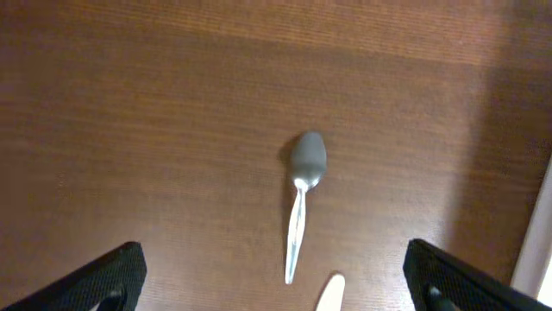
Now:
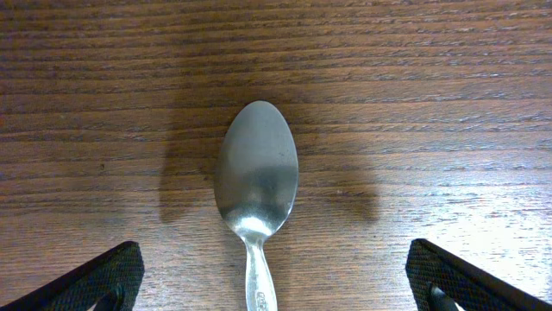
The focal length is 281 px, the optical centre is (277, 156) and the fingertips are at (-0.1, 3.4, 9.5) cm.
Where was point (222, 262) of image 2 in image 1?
[277, 204]
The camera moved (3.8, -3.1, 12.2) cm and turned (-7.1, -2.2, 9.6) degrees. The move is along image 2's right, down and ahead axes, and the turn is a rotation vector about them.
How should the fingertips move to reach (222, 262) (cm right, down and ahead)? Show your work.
Match in image 1: (277, 204)
Lens distortion: small
With the camera's turn undone = (277, 204) rotated by (7.1, 2.2, -9.6) degrees = (293, 167)
Shift in y = 167 − 262 = -95 px
Pixels from centre = 167 − 156 = 11 px
Depth = (focal length × move down − pixels from centre × move ahead) / shift = (281 × (-3.1) − 11 × 12.2) / (-95) = (-871.1 − 134.2) / (-95) = -1005.3 / (-95) = 10.6 cm
Right of the camera = (x − centre x) × depth / focal length = (222 − 277) × 10.6 / 281 = -2.1 cm
Down from the camera = (y − centre y) × depth / focal length = (262 − 156) × 10.6 / 281 = 4.0 cm
From the fingertips = (right, down, depth) − fingertips = (-2.1, 4.0, 10.6) − (-0.1, 3.4, 9.5) = (-2.0, 0.6, 1.1) cm
Between the fingers? maybe
